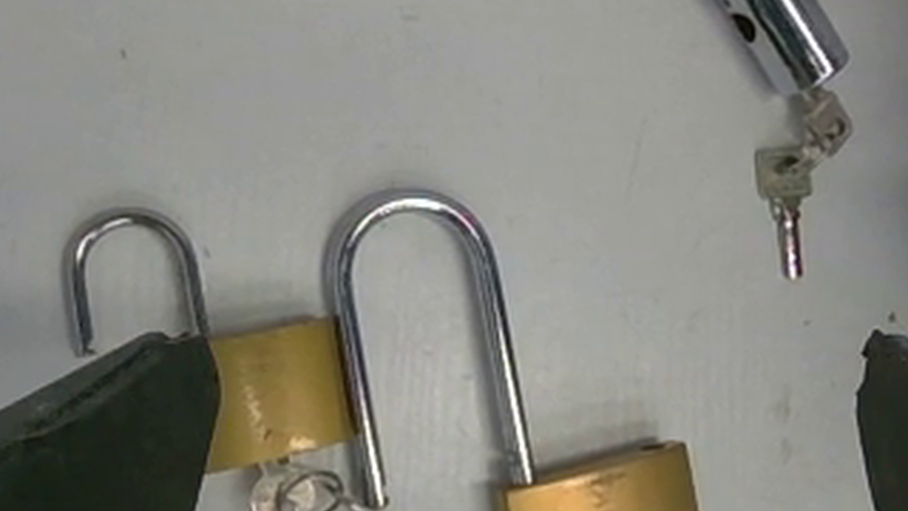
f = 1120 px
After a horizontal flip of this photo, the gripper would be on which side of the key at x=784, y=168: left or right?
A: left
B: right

B

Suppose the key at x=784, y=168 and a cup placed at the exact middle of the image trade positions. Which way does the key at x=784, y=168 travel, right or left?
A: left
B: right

A

